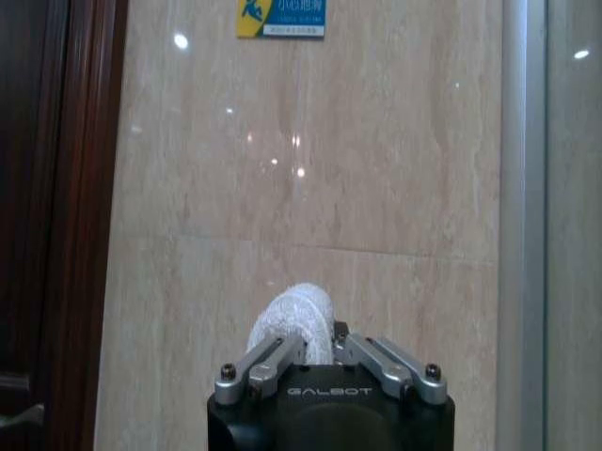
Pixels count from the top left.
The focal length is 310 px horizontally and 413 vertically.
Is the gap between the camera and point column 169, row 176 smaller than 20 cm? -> No
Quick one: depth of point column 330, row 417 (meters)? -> 0.110
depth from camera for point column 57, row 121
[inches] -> 19.8
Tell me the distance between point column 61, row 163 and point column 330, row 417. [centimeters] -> 58.2
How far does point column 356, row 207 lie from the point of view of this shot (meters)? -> 0.374
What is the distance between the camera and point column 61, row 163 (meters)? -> 0.499
